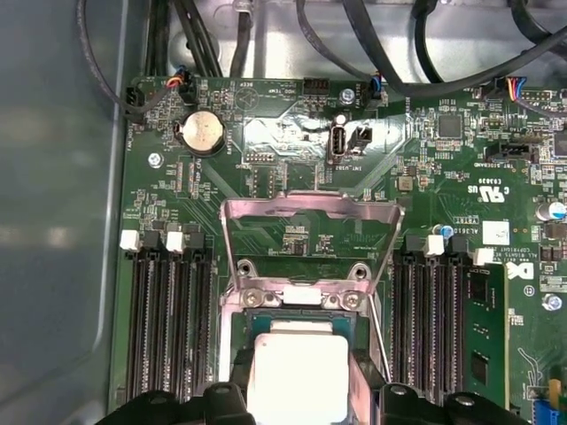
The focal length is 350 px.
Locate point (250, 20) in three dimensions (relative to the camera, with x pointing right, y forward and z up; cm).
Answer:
(-1.8, 19.7, 11.1)

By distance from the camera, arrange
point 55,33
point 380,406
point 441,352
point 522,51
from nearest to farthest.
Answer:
point 380,406
point 55,33
point 441,352
point 522,51

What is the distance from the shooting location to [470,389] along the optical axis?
156 mm

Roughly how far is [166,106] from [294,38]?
81 millimetres

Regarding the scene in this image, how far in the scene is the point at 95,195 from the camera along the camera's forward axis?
157 millimetres

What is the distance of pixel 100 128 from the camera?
0.524ft

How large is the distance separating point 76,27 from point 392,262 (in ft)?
0.561

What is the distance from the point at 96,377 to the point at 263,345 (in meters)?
0.079

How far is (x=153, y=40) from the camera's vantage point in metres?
0.195

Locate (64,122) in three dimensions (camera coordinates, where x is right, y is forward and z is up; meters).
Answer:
(-0.084, 0.134, 0.037)

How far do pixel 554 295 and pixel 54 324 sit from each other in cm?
22.1

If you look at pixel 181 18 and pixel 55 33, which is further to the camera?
pixel 181 18

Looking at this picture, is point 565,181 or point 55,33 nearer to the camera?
point 55,33

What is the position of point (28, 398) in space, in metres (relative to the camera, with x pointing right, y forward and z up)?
(-0.087, 0.119, -0.062)

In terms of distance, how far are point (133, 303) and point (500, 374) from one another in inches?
6.37

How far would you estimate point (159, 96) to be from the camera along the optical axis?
16.7 centimetres

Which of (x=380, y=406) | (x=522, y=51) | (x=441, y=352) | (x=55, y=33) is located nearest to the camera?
(x=380, y=406)

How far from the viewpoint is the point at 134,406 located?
0.305ft

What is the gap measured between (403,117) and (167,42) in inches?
5.41

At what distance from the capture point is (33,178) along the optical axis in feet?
0.389

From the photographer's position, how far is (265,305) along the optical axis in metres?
0.166

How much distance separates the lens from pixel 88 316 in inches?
6.05

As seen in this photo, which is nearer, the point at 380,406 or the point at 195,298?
the point at 380,406
